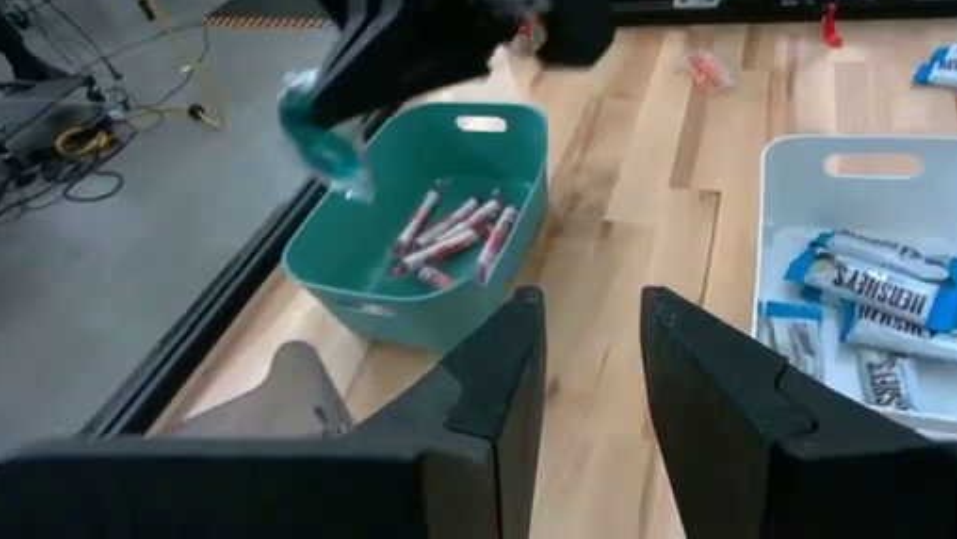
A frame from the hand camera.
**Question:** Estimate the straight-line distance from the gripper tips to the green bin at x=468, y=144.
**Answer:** ~43.9 cm

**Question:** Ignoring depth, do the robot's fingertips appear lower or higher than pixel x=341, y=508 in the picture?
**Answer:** Higher

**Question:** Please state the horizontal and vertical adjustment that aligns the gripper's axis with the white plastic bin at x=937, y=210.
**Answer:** Right: 25.0 cm, then down: 8.3 cm

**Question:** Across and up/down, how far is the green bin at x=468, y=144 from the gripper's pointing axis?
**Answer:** Left: 7.3 cm, then down: 7.7 cm

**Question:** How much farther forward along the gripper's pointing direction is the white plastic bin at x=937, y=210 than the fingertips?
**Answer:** ~27.6 cm

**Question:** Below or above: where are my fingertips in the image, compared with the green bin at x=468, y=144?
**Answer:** Below

